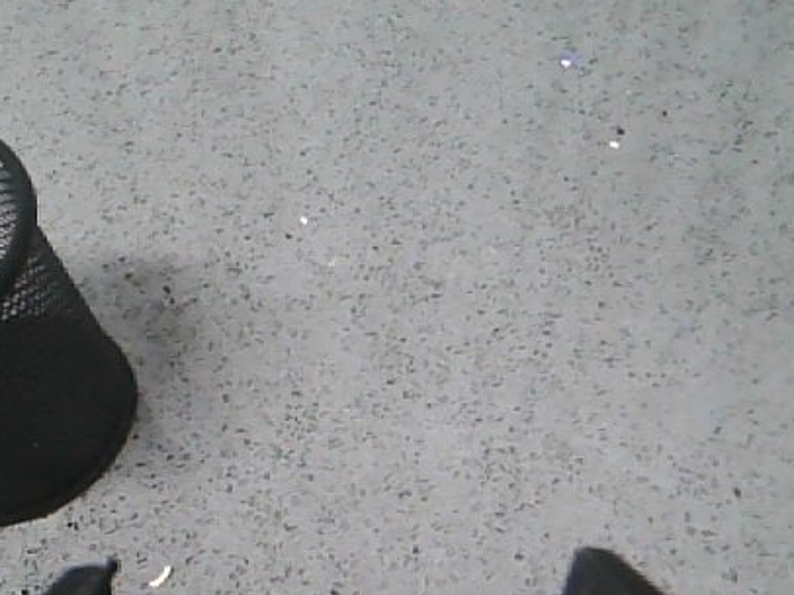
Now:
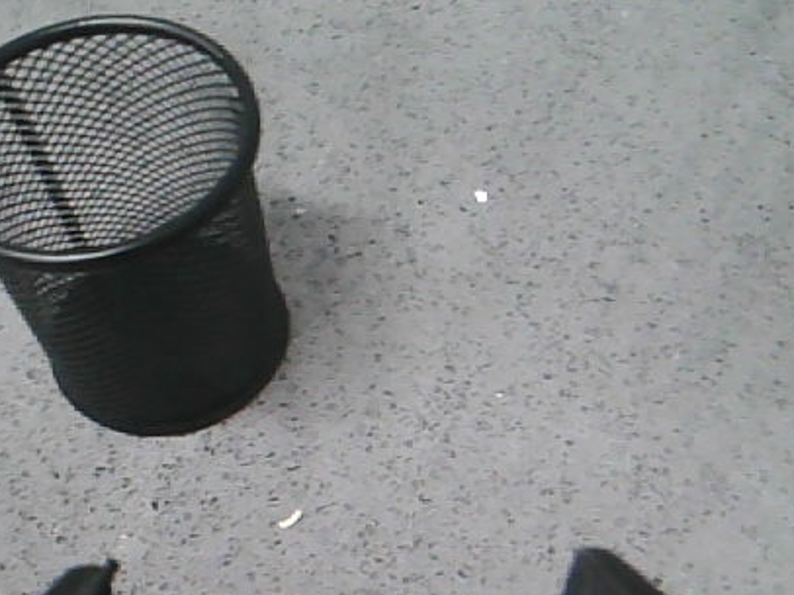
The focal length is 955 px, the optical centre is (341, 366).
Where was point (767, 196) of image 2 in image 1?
[571, 167]
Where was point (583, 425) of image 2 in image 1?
[430, 422]
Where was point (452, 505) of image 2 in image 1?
[317, 527]
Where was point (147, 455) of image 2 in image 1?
[11, 543]
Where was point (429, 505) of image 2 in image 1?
[294, 532]
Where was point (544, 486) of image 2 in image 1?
[401, 489]
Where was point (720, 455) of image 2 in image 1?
[561, 423]
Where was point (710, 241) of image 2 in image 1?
[524, 220]
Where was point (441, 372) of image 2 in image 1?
[288, 399]
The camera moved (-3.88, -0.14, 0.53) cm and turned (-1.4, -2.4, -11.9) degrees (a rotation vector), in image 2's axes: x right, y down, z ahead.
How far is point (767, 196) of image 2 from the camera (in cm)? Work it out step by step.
Match in image 1: (571, 167)
Lens distortion: small
Corrected for the turn = (571, 167) rotated by (1.4, 2.4, 11.9) degrees = (654, 197)
Parallax in x = 654 - 767 = -113 px
Pixels from centre = 654 - 341 = 313 px
Depth = (focal length * move right - pixels from centre * move ahead) / parallax = (955 * (-3.88) - 313 * 0.53) / (-113) = (-3705.4 - 165.89) / (-113) = -3871.29 / (-113) = 34.3 cm
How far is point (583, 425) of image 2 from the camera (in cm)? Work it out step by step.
Match in image 1: (430, 422)
Lens distortion: small
Corrected for the turn = (430, 422) rotated by (1.4, 2.4, 11.9) degrees = (459, 420)
Parallax in x = 459 - 583 = -124 px
Pixels from centre = 459 - 341 = 118 px
Depth = (focal length * move right - pixels from centre * move ahead) / parallax = (955 * (-3.88) - 118 * 0.53) / (-124) = (-3705.4 - 62.54) / (-124) = -3767.94 / (-124) = 30.4 cm
